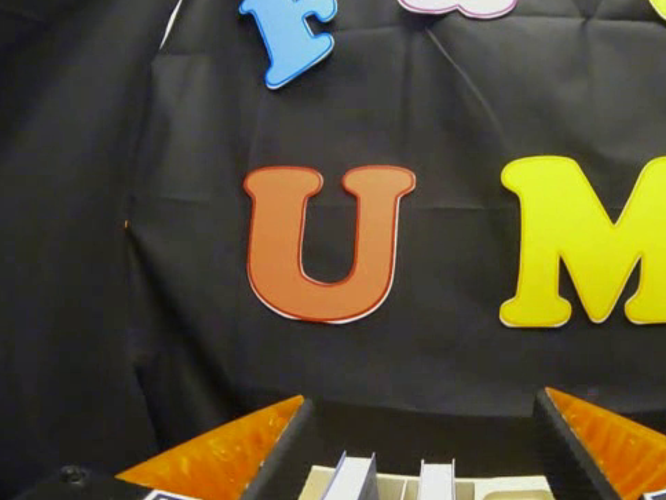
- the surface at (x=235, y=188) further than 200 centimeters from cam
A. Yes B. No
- B
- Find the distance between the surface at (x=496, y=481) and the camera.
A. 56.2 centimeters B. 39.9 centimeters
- B
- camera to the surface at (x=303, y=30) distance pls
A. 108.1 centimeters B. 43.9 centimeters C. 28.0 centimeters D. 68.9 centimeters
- D
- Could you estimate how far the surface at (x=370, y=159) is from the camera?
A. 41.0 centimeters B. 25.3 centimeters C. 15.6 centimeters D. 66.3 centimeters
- D
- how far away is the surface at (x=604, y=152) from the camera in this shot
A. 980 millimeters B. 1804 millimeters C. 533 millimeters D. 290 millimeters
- C
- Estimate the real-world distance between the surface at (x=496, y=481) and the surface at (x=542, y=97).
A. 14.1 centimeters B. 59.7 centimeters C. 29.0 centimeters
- B
